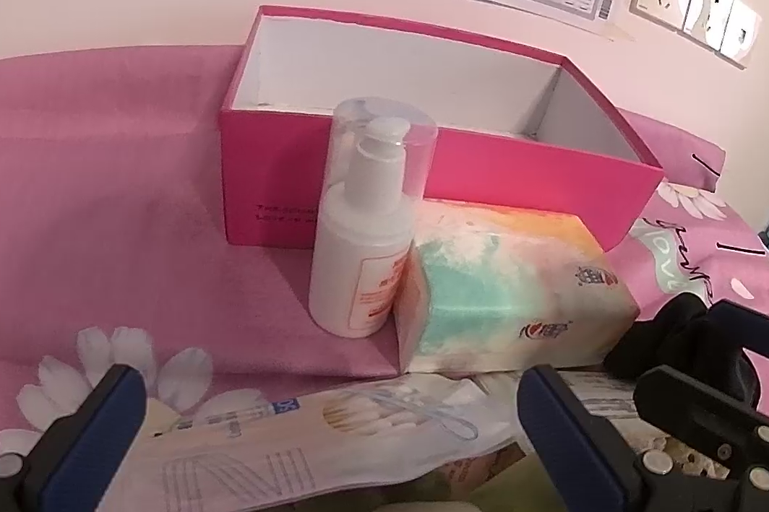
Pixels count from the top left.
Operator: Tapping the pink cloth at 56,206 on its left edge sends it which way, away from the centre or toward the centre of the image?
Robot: toward the centre
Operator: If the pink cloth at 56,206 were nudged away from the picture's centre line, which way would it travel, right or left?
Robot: left
